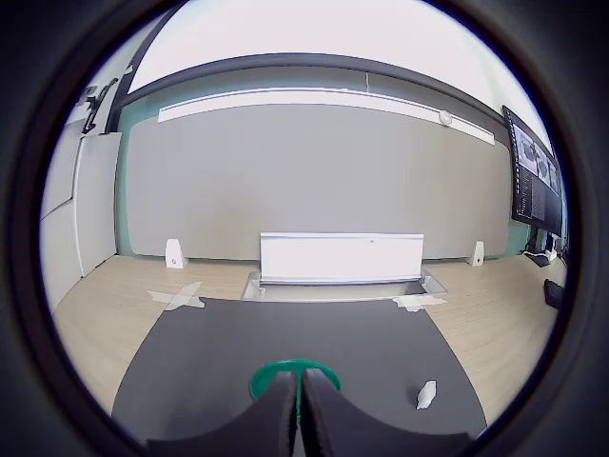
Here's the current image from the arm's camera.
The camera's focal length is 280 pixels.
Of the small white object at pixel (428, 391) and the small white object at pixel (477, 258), the small white object at pixel (428, 391) is less tall.
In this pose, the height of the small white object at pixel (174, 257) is 0.050 m.
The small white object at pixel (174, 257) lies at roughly 0.488 m from the camera.
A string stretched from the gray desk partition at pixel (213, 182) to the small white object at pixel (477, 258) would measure 0.609 m.
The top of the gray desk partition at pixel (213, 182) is 0.299 m above the tabletop.
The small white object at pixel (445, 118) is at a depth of 0.428 m.
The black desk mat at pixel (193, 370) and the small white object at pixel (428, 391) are 0.243 m apart.
